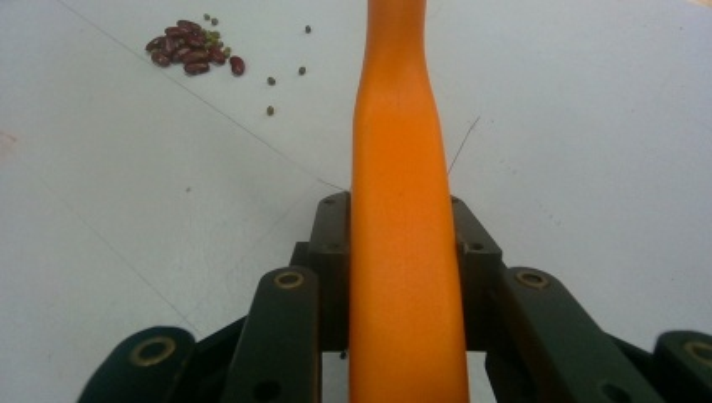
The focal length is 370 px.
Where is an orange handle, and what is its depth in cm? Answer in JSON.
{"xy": [407, 338], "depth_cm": 6.9}
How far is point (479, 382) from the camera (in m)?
0.155
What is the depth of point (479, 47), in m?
0.252
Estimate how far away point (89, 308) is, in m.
0.163
